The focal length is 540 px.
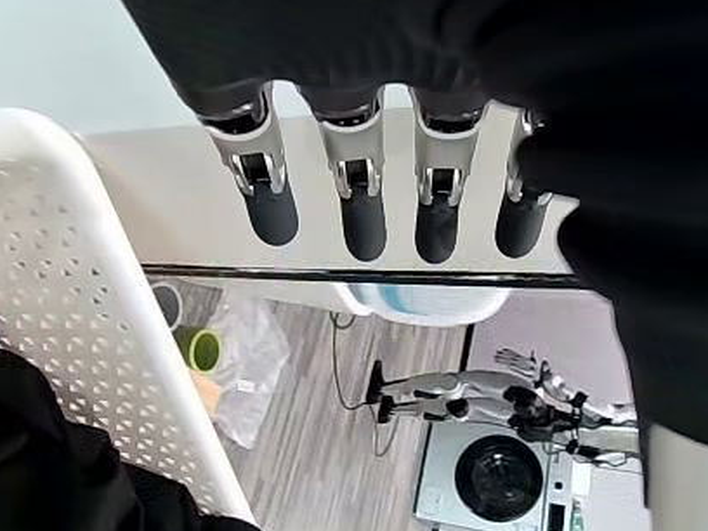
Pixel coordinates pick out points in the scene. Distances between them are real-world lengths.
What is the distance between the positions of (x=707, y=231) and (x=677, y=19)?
0.075ft

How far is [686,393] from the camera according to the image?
0.259 ft

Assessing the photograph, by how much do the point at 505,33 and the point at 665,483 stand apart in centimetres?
9.3

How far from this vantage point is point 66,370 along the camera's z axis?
0.280m

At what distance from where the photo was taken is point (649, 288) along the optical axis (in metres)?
0.068

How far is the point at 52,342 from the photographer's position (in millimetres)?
275

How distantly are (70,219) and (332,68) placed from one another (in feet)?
0.606

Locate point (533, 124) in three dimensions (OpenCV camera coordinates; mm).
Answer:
(28, -22, 84)

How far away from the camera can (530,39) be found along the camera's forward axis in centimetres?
6.6

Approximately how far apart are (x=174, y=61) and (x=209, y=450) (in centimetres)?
23.7

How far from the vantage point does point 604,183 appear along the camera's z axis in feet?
0.218

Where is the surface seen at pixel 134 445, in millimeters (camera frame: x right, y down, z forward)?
(-115, 95, 294)

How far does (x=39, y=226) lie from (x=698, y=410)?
0.249 meters

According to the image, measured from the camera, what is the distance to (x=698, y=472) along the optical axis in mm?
94

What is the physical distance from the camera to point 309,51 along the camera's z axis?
0.292ft

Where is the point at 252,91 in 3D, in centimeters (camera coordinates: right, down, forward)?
(-1.7, -3.0, 10.3)

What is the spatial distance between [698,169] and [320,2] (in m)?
0.053

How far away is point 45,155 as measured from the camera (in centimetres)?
22.8
